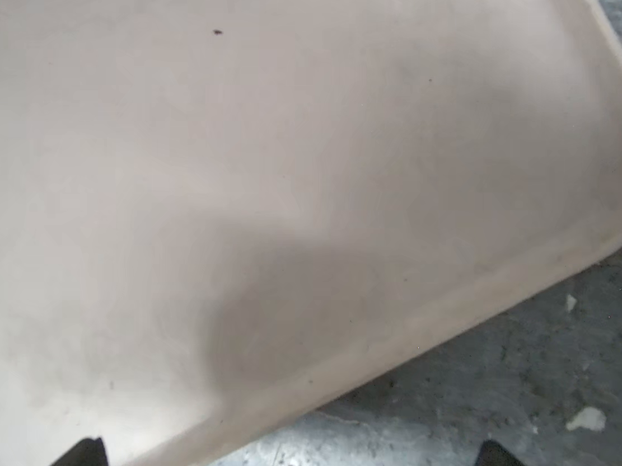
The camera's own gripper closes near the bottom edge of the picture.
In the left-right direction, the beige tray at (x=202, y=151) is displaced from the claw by 35 mm left.
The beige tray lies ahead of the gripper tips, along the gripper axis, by 79 mm.
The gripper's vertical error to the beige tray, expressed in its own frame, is 53 mm up.
